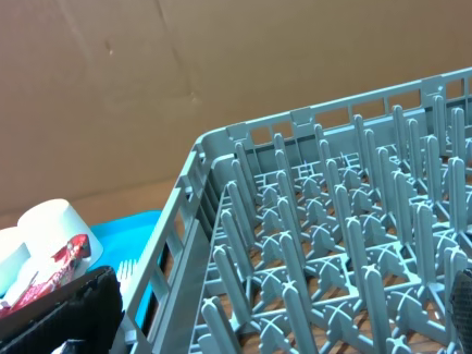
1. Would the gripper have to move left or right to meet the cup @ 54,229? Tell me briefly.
Left, that's it.
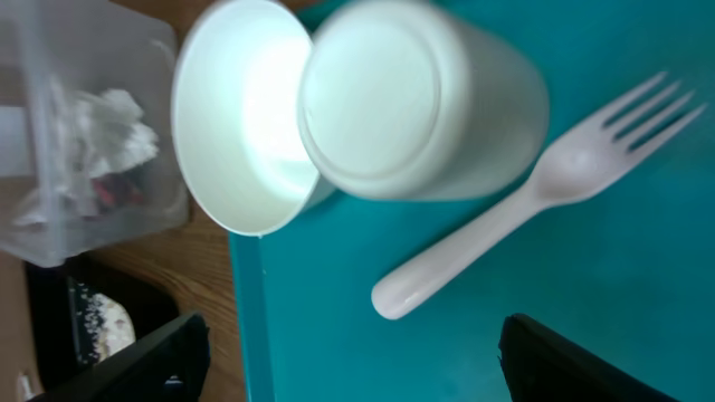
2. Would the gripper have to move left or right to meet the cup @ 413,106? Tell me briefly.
Right, that's it.
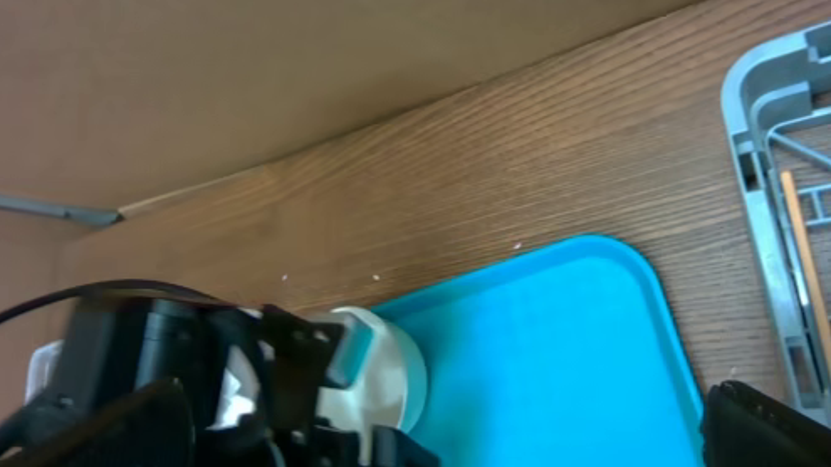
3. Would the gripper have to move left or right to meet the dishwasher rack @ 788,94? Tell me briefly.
Right, that's it.
